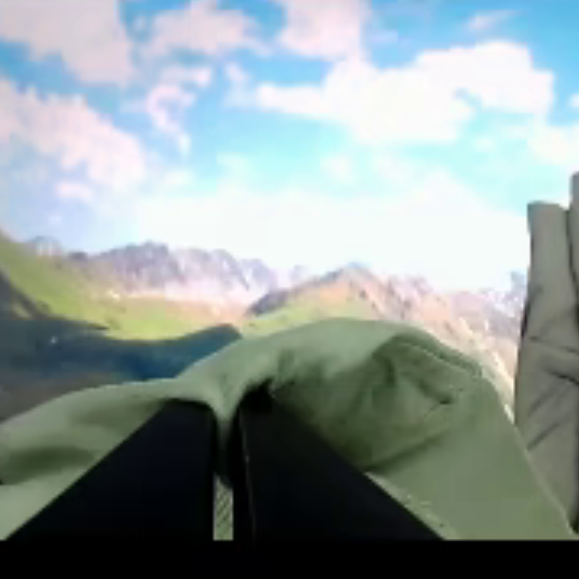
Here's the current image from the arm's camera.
measured depth of point <195, 173>: 635 millimetres.
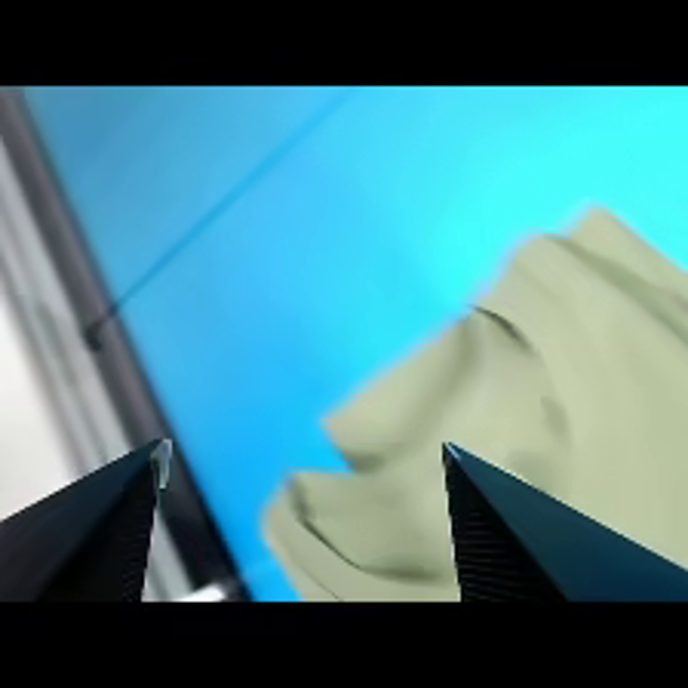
measured depth of point <505, 400>: 356 millimetres.
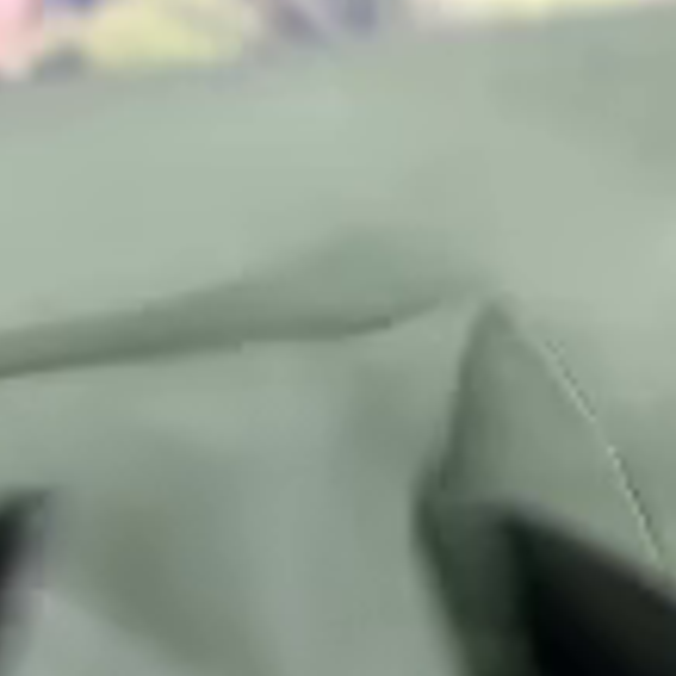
measured depth of point <244, 21>: 277 millimetres.
